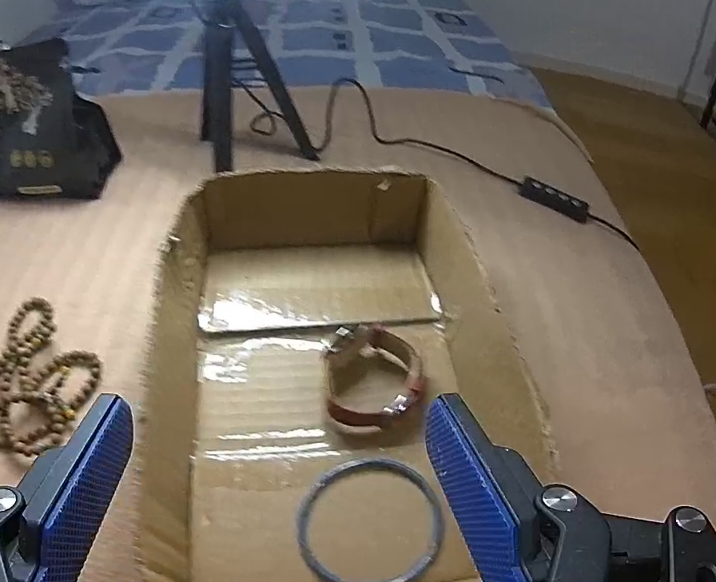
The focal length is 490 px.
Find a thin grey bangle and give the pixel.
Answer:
(370, 528)

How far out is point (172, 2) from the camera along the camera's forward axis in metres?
0.880

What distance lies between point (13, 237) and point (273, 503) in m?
0.320

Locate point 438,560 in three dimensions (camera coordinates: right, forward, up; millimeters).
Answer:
(44, 215, -132)

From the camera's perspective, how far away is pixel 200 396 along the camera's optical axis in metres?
0.265

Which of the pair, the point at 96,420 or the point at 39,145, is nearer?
the point at 96,420

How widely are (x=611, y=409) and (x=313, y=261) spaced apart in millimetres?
232

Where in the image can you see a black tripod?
[221, 89]

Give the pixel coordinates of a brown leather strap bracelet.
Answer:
[374,380]

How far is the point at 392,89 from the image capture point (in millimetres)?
570

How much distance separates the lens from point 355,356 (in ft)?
0.927

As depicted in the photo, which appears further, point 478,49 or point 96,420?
point 478,49

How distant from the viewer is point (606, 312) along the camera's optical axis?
0.349 metres

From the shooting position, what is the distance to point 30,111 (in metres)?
0.333

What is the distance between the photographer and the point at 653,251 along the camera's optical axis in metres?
0.945

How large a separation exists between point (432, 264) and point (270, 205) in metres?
0.119

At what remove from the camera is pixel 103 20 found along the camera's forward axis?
81.2 cm

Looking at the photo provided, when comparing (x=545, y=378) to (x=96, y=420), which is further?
(x=545, y=378)

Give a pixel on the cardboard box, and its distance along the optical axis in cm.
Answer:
(490, 300), 26.4 cm

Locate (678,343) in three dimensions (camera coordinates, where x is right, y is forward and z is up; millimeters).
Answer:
(263, 336, -44)

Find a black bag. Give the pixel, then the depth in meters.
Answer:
(6, 132), 0.344 meters

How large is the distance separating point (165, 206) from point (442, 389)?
27.0 cm
